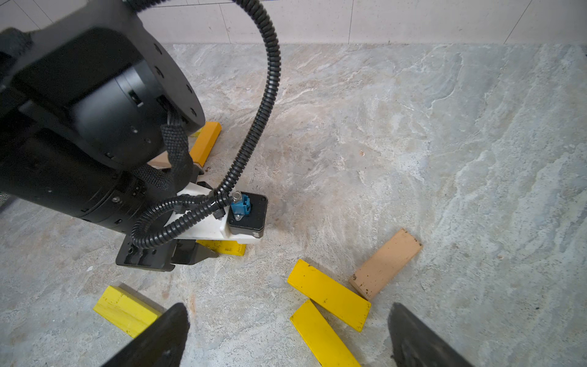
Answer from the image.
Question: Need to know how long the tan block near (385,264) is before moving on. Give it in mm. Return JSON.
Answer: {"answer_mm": 90}

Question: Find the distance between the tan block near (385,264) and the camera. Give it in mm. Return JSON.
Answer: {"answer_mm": 236}

